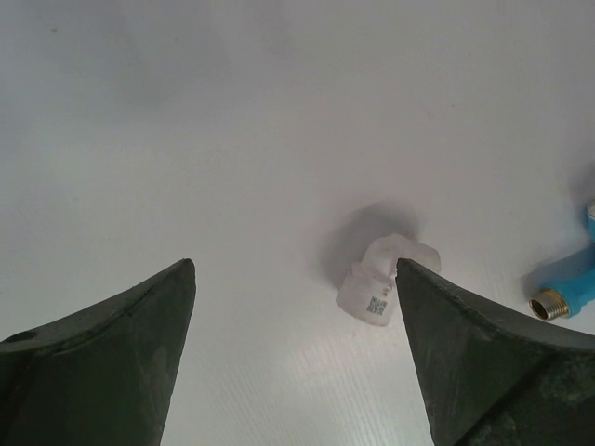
Measured along the approach axis, the fingertips are short of the blue faucet near column 559, row 299 by 4 centimetres.
The white fitting near column 368, row 296 sits 9 centimetres from the gripper's fingertips.
The blue faucet near column 559, row 299 lies to the gripper's right.
